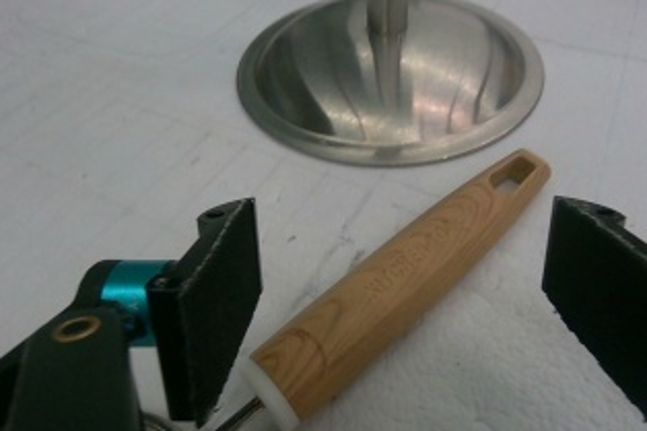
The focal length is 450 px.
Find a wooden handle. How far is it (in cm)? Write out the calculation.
Location: (343, 330)
Opposite edges: (383, 246), (433, 304)
Size in pixels = sqrt((433 - 383)^2 + (304 - 246)^2) = 77 px
Real size ≈ 2.1 cm
Depth = focal length * real size / size in pixels = 450 * 2.1 / 77 = 12.3 cm
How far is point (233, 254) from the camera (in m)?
0.077
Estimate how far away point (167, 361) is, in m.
0.062
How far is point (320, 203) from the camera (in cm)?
16.3
